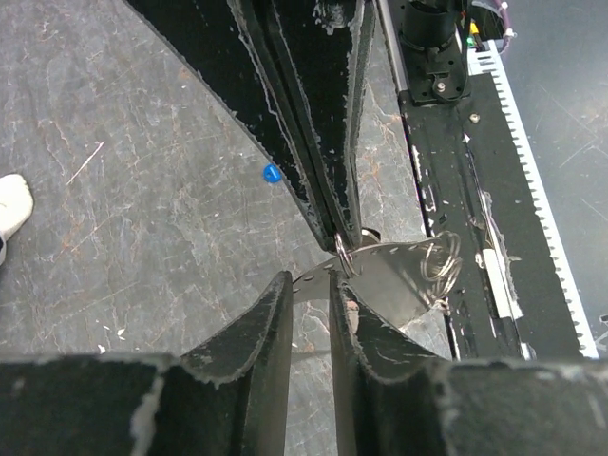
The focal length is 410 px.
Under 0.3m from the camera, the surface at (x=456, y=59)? No.
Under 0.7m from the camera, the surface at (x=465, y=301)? Yes.
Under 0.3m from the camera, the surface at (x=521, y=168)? No.
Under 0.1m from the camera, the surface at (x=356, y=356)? Yes.
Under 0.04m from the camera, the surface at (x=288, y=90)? No.
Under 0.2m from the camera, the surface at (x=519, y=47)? No.
